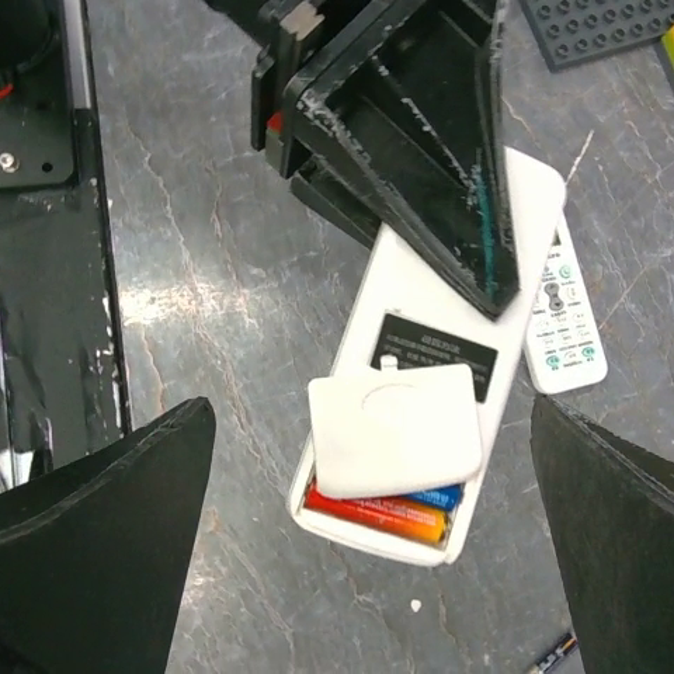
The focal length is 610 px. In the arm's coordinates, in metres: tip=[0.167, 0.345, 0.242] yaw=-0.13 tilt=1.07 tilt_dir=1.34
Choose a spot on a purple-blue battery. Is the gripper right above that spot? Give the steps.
Purple-blue battery: at (443, 497)
Where the gripper would land: (357, 413)
Gap right in the picture ≈ 0.027 m
Gap up in the picture ≈ -0.025 m
Picture right, in the arm's axes = (cos(yaw), sin(yaw)) = (cos(-0.13), sin(-0.13)) = (0.992, -0.130)
Picture up, in the arm's axes = (-sin(yaw), cos(yaw)) = (0.130, 0.992)
Move = gap right × picture right + gap up × picture up = 0.027 × (0.992, -0.130) + (-0.025) × (0.130, 0.992) = (0.024, -0.028) m
Goal = tip + move = (0.167, 0.345) + (0.024, -0.028) = (0.191, 0.317) m
Length of the move = √(0.024² + (-0.028)²) = 0.037 m
Lined up (within 0.02 m)? 0.037 ≥ 0.02, so no
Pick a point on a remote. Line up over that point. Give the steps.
Remote: at (563, 344)
Where the gripper would land: (357, 413)
Gap right in the picture ≈ 0.157 m
Gap up in the picture ≈ 0.054 m
Picture right, in the arm's axes = (cos(yaw), sin(yaw)) = (cos(-0.13), sin(-0.13)) = (0.992, -0.130)
Picture up, in the arm's axes = (-sin(yaw), cos(yaw)) = (0.130, 0.992)
Move = gap right × picture right + gap up × picture up = 0.157 × (0.992, -0.130) + 0.054 × (0.130, 0.992) = (0.163, 0.033) m
Goal = tip + move = (0.167, 0.345) + (0.163, 0.033) = (0.330, 0.378) m
Length of the move = √(0.163² + 0.033²) = 0.166 m
Already lined up (within 0.02 m)? 0.166 ≥ 0.02, so no
